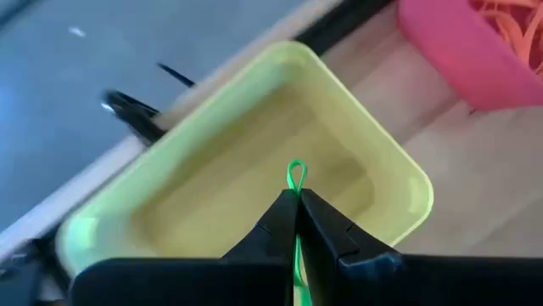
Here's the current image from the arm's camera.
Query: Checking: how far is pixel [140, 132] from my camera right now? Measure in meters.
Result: 0.189
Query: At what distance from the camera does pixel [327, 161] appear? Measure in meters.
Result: 0.212
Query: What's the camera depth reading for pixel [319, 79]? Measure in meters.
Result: 0.178
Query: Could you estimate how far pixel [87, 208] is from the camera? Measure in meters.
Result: 0.162
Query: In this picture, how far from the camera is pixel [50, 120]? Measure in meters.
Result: 1.036
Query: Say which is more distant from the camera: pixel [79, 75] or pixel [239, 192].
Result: pixel [79, 75]
